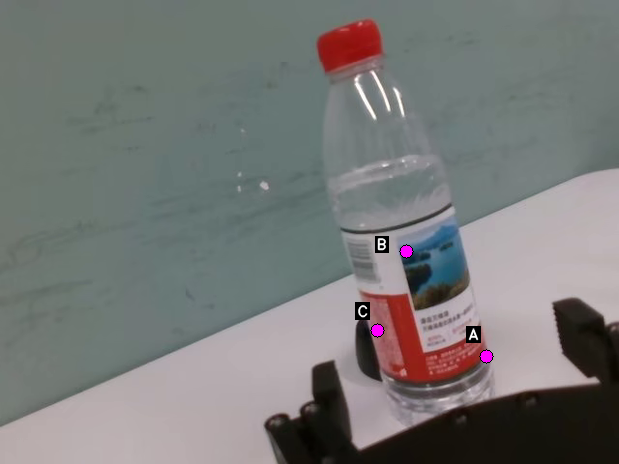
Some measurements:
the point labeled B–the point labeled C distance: 0.055 meters.
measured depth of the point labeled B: 0.293 meters.
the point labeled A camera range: 0.324 meters.
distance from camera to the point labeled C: 0.324 meters.
